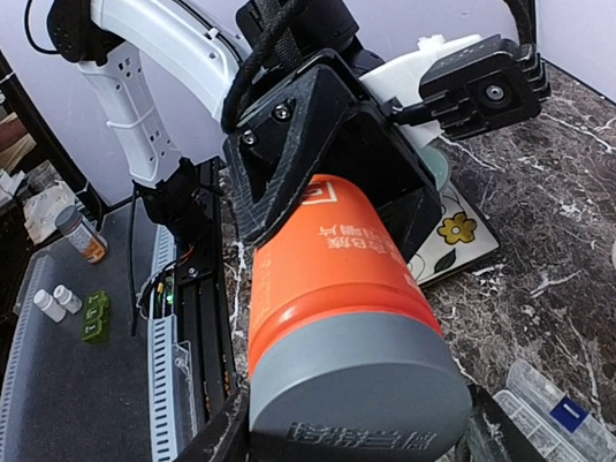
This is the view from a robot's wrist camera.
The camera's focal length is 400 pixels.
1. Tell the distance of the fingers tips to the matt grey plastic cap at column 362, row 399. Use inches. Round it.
1 inch.
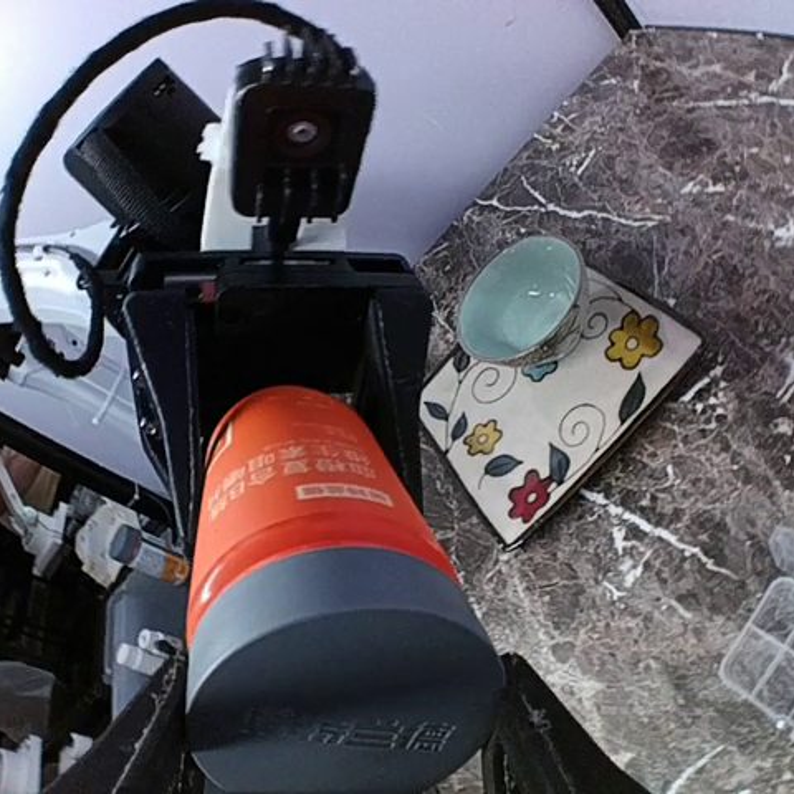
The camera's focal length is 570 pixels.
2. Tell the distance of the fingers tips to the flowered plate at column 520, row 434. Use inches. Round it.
14 inches.
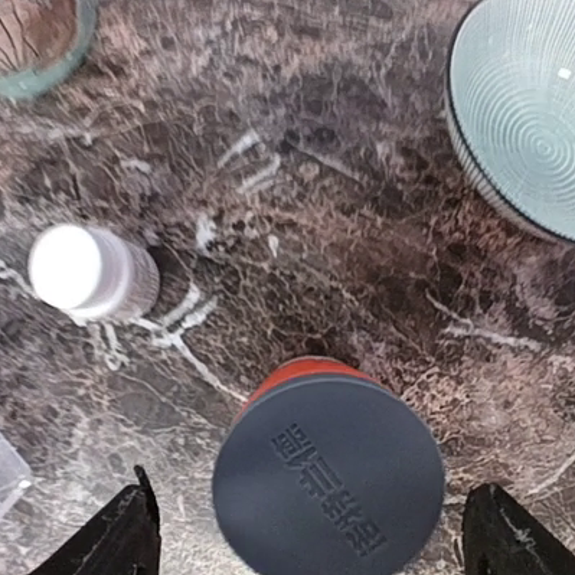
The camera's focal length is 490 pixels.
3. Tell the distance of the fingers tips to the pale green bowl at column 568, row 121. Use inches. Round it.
8 inches.
